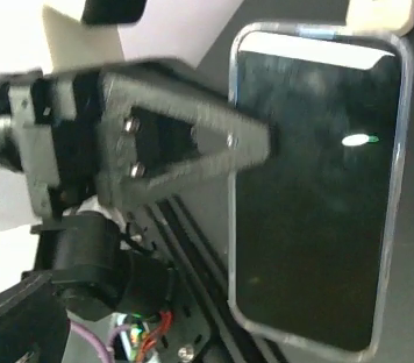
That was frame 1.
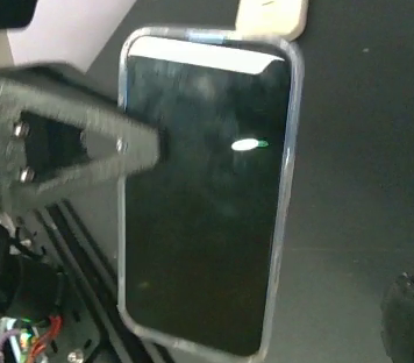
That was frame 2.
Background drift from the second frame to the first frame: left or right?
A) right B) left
A) right
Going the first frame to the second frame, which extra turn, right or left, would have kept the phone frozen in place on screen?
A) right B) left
B) left
